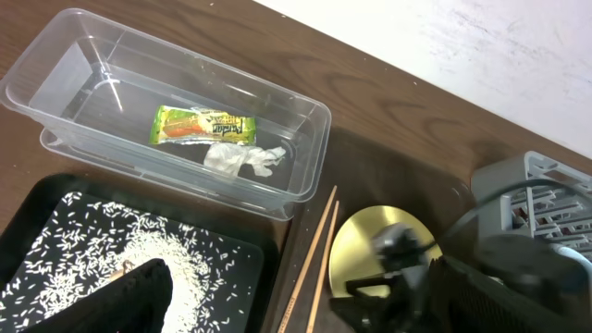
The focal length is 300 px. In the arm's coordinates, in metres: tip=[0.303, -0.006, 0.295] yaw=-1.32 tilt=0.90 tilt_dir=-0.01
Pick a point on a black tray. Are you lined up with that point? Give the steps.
Black tray: pixel (56, 185)
Spot straight below the gripper: (218, 287)
Gap right in the picture ≈ -0.195 m
Gap up in the picture ≈ 0.107 m
Picture right, in the arm's axes = (cos(yaw), sin(yaw)) = (cos(-1.32), sin(-1.32)) = (0.248, -0.969)
Picture up, in the arm's axes = (-sin(yaw), cos(yaw)) = (0.969, 0.248)
Move = gap right * picture right + gap up * picture up = -0.195 * (0.248, -0.969) + 0.107 * (0.969, 0.248) = (0.055, 0.215) m
Goal = tip + move = (0.303, -0.006) + (0.055, 0.215) = (0.358, 0.209) m
Distance to move = sqrt(0.055^2 + 0.215^2) = 0.222 m
Lined up (within 0.02 m)? 0.222 >= 0.02, so no
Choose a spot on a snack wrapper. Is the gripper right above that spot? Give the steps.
Snack wrapper: pixel (200, 125)
Spot straight below the gripper: (218, 287)
Gap right in the picture ≈ -0.048 m
Gap up in the picture ≈ 0.205 m
Picture right, in the arm's axes = (cos(yaw), sin(yaw)) = (cos(-1.32), sin(-1.32)) = (0.248, -0.969)
Picture up, in the arm's axes = (-sin(yaw), cos(yaw)) = (0.969, 0.248)
Move = gap right * picture right + gap up * picture up = -0.048 * (0.248, -0.969) + 0.205 * (0.969, 0.248) = (0.187, 0.097) m
Goal = tip + move = (0.303, -0.006) + (0.187, 0.097) = (0.490, 0.091) m
Distance to move = sqrt(0.187^2 + 0.097^2) = 0.211 m
Lined up (within 0.02 m)? 0.211 >= 0.02, so no
